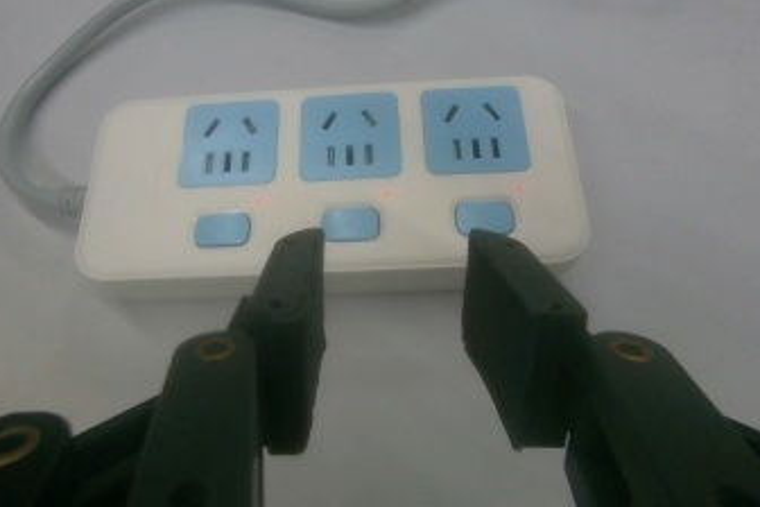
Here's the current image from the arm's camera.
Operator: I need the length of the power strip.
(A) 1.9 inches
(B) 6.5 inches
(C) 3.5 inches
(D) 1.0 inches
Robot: (B) 6.5 inches
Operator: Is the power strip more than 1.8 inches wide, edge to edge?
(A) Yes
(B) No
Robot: (A) Yes
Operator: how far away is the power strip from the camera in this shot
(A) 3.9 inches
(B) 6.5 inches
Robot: (B) 6.5 inches
